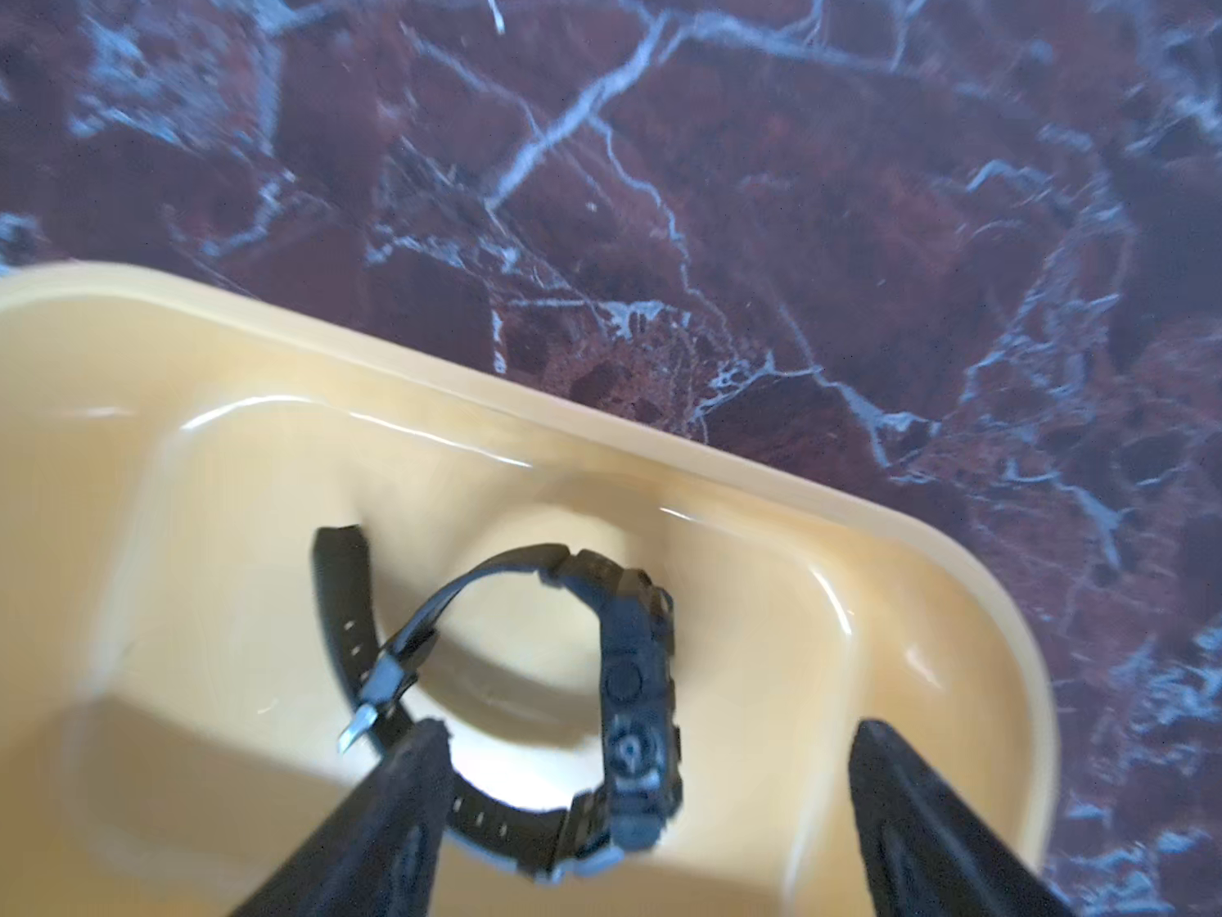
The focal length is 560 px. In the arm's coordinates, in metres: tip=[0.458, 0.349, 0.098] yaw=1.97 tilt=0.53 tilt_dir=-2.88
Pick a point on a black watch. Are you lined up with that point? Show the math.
Black watch: pixel (630, 684)
Where the gripper would land: (639, 684)
Offset right in the picture ≈ -0.002 m
Offset up in the picture ≈ 0.000 m
Picture right, in the arm's axes = (cos(yaw), sin(yaw)) = (cos(1.97), sin(1.97)) = (-0.389, 0.921)
Picture up, in the arm's axes = (-sin(yaw), cos(yaw)) = (-0.921, -0.389)
Move = offset right × picture right + offset up × picture up = -0.002 × (-0.389, 0.921) + 0.000 × (-0.921, -0.389) = (0.001, -0.002) m
Target = tip + move = (0.458, 0.349) + (0.001, -0.002) = (0.459, 0.347) m
Length of the move = √(0.001² + (-0.002)²) = 0.002 m
Lined up (within 0.02 m)? 0.002 < 0.02, so yes
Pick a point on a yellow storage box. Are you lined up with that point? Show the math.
Yellow storage box: pixel (134, 463)
Where the gripper would land: (639, 684)
Offset right in the picture ≈ -0.137 m
Offset up in the picture ≈ 0.045 m
Picture right, in the arm's axes = (cos(yaw), sin(yaw)) = (cos(1.97), sin(1.97)) = (-0.389, 0.921)
Picture up, in the arm's axes = (-sin(yaw), cos(yaw)) = (-0.921, -0.389)
Move = offset right × picture right + offset up × picture up = -0.137 × (-0.389, 0.921) + 0.045 × (-0.921, -0.389) = (0.012, -0.144) m
Target = tip + move = (0.458, 0.349) + (0.012, -0.144) = (0.470, 0.205) m
Length of the move = √(0.012² + (-0.144)²) = 0.144 m
Lined up (within 0.02 m)? 0.144 ≥ 0.02, so no
